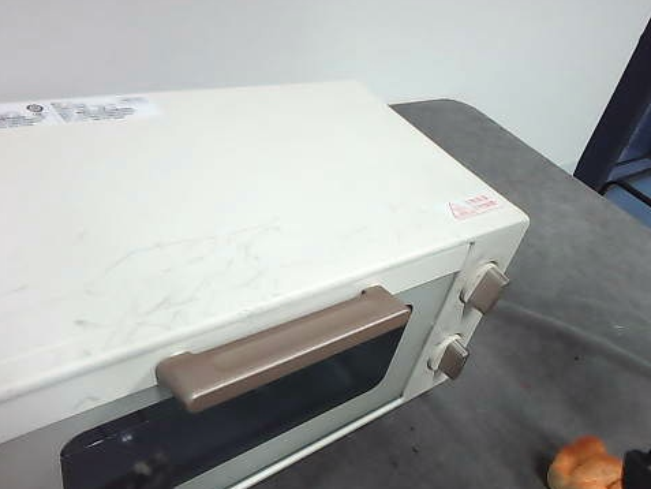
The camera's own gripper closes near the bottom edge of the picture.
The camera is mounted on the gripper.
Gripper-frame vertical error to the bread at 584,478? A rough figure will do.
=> down 0.23 m
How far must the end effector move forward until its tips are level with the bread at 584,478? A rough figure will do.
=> 0.33 m
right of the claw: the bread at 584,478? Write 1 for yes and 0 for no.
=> 1
